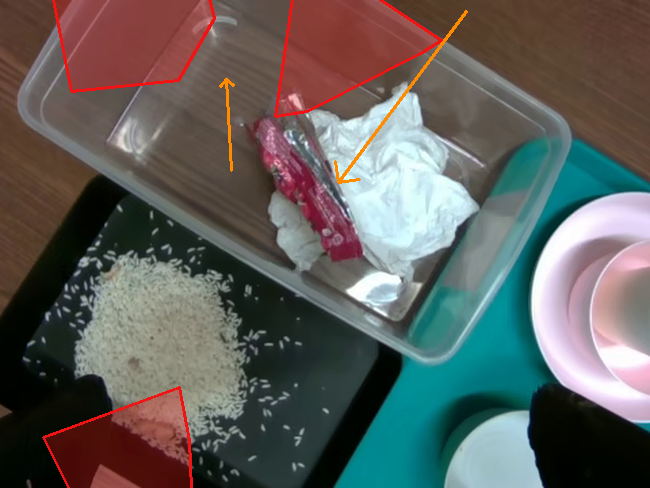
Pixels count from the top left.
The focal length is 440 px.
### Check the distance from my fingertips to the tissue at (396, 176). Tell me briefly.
Estimated at 263 mm.

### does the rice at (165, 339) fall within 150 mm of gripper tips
No

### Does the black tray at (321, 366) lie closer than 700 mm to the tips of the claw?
Yes

